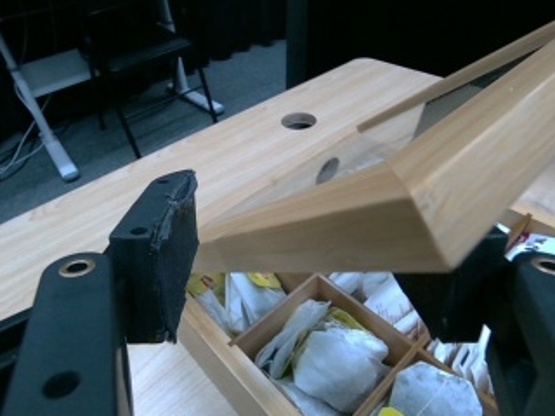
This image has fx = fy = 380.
The spot at x=169, y=108 lies at roughly 2100 mm from the camera.
The scene depth at the spot at x=339, y=371 is 202 mm.
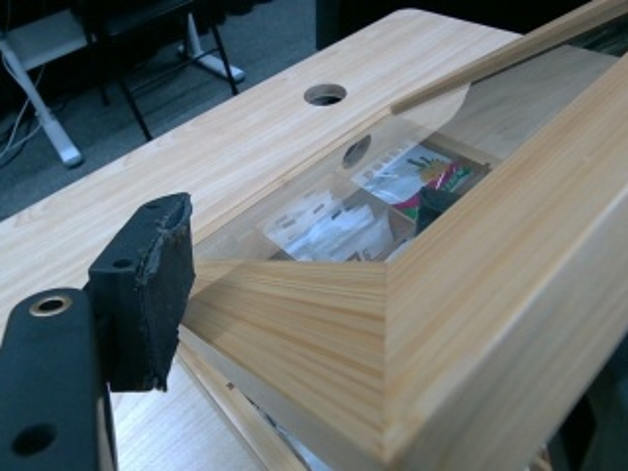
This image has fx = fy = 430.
The spot at x=6, y=81 lies at roughly 1714 mm from the camera.
The scene depth at the spot at x=222, y=24 is 2384 mm.
